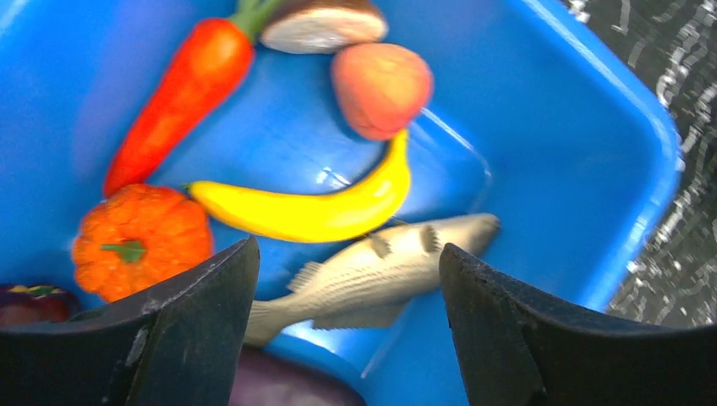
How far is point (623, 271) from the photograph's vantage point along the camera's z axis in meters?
0.196

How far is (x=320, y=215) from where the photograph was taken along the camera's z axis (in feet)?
0.819

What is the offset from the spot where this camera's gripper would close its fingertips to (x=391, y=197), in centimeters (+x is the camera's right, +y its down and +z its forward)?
(2.9, -2.5, 10.9)

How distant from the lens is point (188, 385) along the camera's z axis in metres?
0.089

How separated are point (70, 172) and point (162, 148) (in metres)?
0.052

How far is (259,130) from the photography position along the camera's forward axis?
0.269m

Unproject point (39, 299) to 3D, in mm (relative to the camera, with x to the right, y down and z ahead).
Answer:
(-179, 53, 206)

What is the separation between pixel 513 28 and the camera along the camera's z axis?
190 mm

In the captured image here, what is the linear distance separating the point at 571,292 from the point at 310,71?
0.225 metres

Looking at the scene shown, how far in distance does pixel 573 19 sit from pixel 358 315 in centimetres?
23.0

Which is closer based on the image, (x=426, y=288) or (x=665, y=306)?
(x=426, y=288)

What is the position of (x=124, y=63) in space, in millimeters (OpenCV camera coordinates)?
(-126, -79, 201)

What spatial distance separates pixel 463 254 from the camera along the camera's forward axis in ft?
0.418

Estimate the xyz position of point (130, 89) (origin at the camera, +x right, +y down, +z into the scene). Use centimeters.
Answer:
(-13.5, -7.1, 22.0)

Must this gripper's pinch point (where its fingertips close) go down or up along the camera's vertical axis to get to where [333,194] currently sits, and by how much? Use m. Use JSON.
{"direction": "up", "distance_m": 0.027}

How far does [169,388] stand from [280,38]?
20.3cm

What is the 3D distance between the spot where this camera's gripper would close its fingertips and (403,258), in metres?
0.115

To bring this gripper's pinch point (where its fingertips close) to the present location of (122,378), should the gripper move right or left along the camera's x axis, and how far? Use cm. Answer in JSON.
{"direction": "left", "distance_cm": 3.9}

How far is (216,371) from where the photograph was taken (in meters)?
0.105

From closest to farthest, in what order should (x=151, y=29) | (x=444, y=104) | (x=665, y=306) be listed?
(x=151, y=29) < (x=444, y=104) < (x=665, y=306)

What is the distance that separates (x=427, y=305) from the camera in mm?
285

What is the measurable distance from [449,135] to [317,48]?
12.5cm

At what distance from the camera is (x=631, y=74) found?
19.1cm

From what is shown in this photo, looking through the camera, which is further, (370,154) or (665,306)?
(665,306)

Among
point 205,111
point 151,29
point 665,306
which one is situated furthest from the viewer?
point 665,306

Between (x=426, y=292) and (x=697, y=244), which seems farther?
(x=697, y=244)

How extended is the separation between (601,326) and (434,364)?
0.202 m
